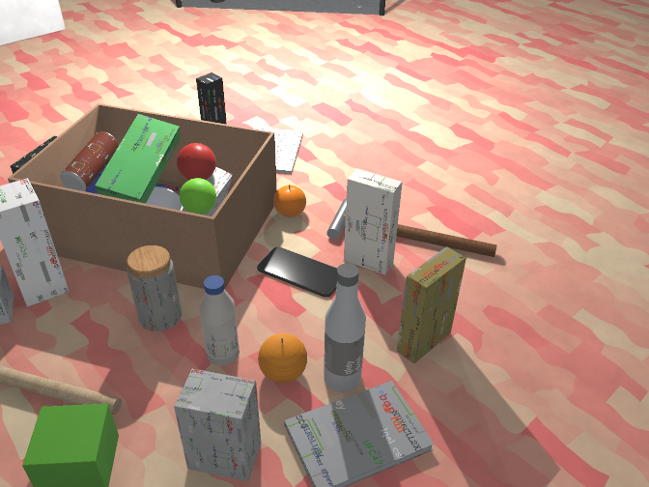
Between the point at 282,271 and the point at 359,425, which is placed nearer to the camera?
the point at 359,425

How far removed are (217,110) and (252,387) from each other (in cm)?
81.6

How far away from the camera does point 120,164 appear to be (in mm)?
1182

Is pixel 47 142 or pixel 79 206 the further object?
pixel 47 142

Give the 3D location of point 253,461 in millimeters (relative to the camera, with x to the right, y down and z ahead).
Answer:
(-100, 306, 902)

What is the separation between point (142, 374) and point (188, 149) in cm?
44.6

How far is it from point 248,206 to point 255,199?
3.6cm

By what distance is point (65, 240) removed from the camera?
1.210 m

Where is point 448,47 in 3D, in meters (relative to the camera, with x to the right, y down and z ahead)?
(0.395, -0.623, 2.048)

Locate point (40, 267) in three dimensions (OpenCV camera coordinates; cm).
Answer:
(-49.2, 4.1, 110.9)

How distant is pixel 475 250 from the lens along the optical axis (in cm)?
125.8

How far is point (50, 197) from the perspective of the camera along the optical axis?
1148mm

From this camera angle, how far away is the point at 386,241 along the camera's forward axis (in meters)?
1.168

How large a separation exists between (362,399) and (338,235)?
40.1 cm

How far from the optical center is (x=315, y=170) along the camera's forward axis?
1492 millimetres

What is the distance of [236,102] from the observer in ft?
5.715

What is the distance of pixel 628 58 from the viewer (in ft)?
6.580

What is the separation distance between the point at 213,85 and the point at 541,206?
2.513 feet

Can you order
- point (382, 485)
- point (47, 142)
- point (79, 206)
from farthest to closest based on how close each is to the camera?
1. point (47, 142)
2. point (79, 206)
3. point (382, 485)

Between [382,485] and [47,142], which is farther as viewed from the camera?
[47,142]

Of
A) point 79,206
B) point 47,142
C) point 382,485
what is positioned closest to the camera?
point 382,485

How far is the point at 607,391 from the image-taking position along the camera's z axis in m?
1.018

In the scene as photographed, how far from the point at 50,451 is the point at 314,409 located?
0.372 metres
